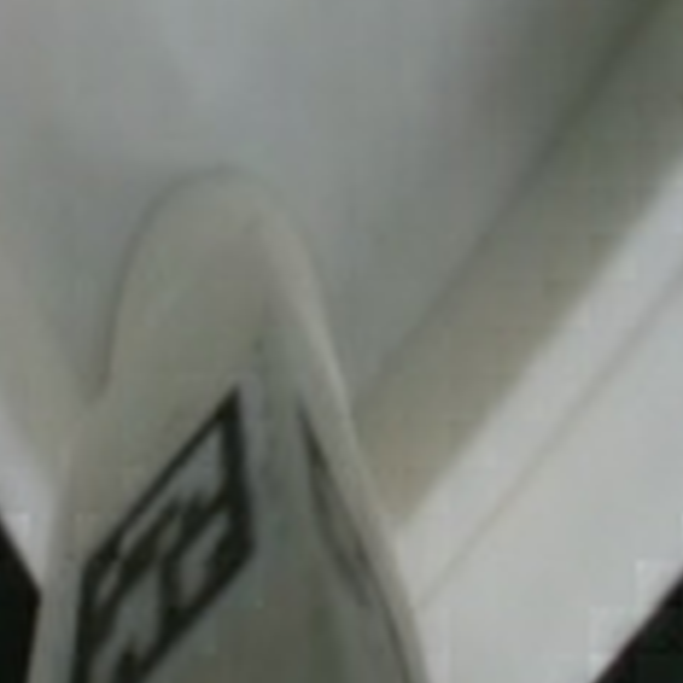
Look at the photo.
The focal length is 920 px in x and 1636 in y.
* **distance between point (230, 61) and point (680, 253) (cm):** 6.2
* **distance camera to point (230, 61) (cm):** 13.4
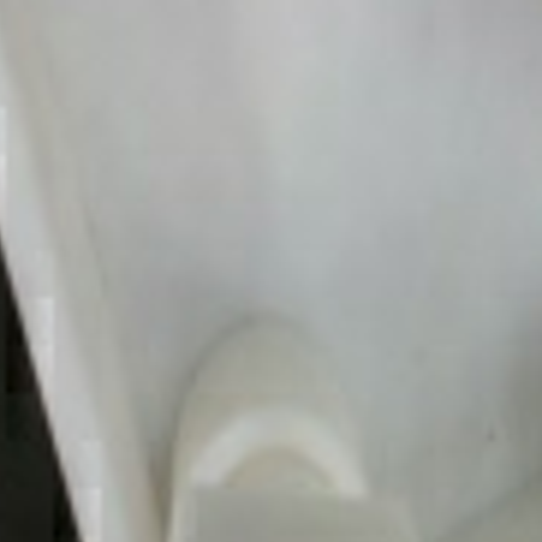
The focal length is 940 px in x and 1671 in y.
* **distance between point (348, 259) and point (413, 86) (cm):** 2.0
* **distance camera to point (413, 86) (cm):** 16.1
